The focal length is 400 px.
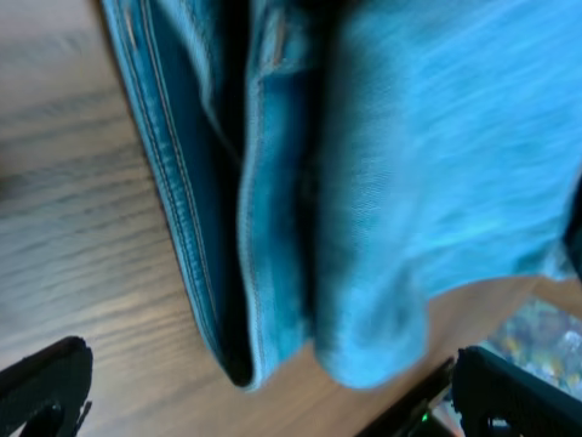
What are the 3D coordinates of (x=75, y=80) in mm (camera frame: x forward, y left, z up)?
(96, 54, 34)

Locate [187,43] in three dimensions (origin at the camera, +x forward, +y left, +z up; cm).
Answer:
(10.2, 2.7, 4.6)

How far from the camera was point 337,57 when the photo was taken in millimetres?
110

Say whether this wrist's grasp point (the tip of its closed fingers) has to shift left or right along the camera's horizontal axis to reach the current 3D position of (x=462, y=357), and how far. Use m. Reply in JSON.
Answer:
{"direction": "right", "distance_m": 0.045}

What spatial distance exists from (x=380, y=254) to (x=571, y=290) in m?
0.854

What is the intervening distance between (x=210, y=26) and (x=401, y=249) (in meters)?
0.102

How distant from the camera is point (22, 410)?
0.069 m

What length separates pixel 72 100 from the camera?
0.319ft

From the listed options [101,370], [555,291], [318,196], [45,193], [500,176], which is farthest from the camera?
[555,291]

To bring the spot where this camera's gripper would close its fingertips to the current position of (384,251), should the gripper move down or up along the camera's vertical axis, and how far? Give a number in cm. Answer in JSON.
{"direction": "up", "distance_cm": 2.2}

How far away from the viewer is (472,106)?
14.6cm

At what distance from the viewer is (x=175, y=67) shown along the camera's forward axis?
10.4 centimetres

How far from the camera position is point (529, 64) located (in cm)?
15.3

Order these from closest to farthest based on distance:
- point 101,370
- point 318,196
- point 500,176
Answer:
point 318,196 < point 101,370 < point 500,176

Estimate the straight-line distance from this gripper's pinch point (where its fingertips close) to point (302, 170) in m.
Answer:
0.057

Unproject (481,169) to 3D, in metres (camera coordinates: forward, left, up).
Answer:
(0.181, -0.086, 0.022)

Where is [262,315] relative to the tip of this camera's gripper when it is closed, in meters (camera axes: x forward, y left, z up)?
(0.039, 0.005, 0.001)

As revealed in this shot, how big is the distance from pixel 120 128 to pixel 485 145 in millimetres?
143

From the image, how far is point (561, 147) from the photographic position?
207mm

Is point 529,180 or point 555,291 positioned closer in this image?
point 529,180

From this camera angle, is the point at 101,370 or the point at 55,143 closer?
the point at 55,143

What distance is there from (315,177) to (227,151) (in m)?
0.030

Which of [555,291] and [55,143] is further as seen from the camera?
[555,291]

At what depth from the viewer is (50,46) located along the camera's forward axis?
8.9cm

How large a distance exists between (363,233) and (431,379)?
56.0 cm

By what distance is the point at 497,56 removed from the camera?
14.1 cm

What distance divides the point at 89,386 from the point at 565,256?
80.2 centimetres
